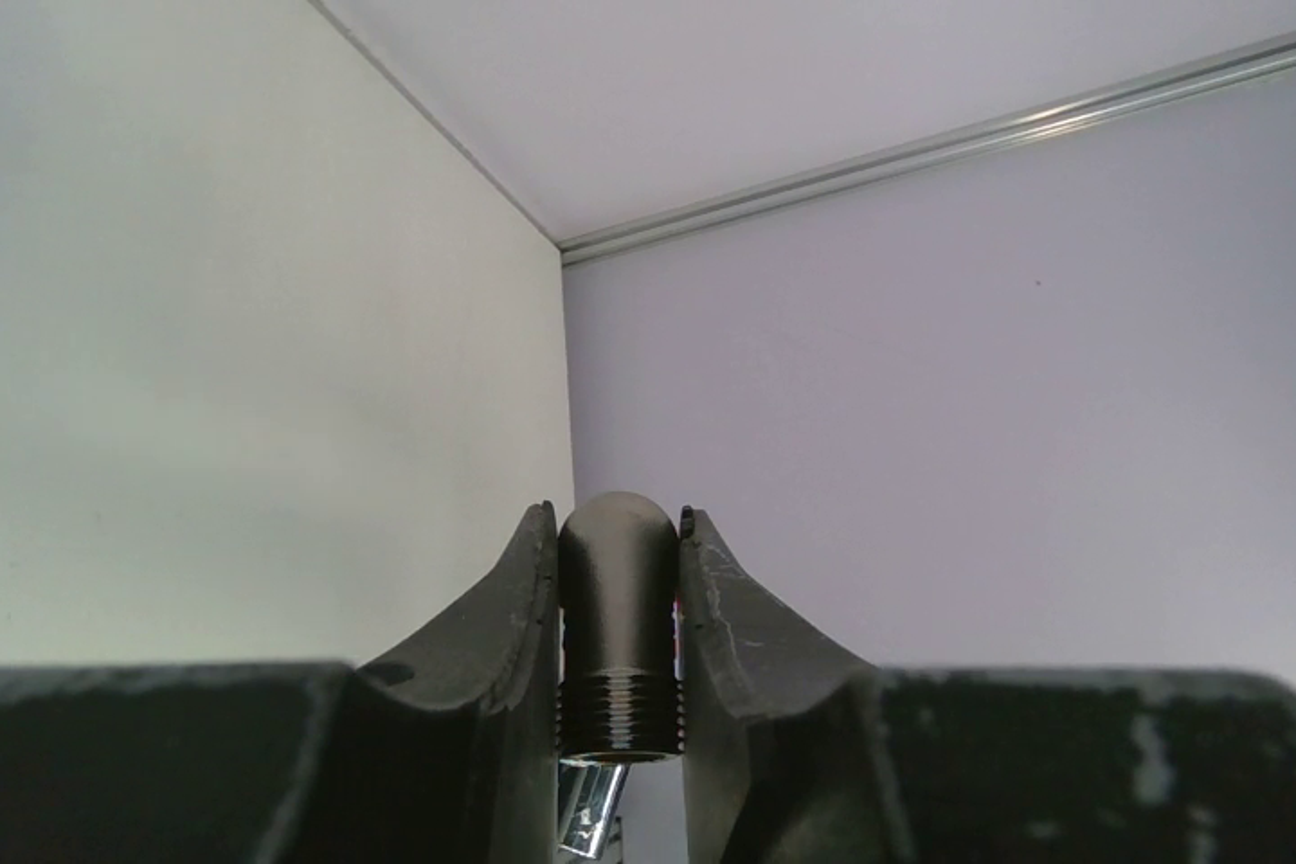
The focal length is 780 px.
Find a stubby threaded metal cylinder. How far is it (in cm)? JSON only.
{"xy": [632, 647], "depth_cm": 8.2}
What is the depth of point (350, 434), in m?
0.58
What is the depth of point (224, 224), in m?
0.50
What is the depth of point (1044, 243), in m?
0.88
